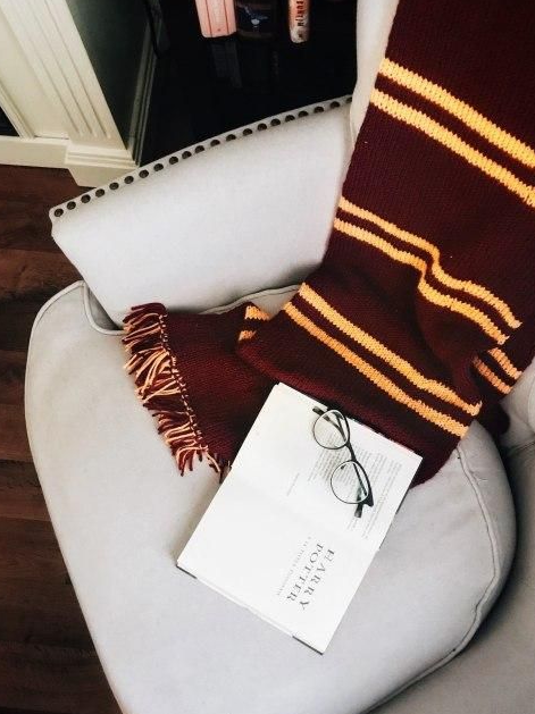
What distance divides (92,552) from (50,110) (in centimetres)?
78

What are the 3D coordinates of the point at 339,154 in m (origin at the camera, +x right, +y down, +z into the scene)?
(0.08, -0.23, 0.80)

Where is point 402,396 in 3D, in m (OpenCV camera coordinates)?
(0.16, 0.05, 0.83)

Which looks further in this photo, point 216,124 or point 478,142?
point 216,124

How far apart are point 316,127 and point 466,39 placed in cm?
20

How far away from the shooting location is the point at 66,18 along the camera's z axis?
0.97 metres

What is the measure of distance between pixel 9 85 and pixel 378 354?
763mm

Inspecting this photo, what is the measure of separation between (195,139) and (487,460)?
0.77 m

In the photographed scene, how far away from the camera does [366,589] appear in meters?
0.77

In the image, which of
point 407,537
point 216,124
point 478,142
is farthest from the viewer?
point 216,124

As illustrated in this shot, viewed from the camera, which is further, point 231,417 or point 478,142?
point 231,417

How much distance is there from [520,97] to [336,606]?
1.73ft

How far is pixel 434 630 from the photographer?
76 centimetres

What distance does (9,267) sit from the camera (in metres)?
1.35

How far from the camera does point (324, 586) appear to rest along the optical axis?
2.49ft

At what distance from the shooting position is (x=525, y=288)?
696 millimetres

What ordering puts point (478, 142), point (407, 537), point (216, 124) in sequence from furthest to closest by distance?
point (216, 124)
point (407, 537)
point (478, 142)

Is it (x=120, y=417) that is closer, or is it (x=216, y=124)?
(x=120, y=417)

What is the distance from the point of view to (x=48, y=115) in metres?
1.24

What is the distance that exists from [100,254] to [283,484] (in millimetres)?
328

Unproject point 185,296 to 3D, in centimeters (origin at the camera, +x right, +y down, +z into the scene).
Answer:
(-10, -7, 90)

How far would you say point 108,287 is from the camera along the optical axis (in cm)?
85

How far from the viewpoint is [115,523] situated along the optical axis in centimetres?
80
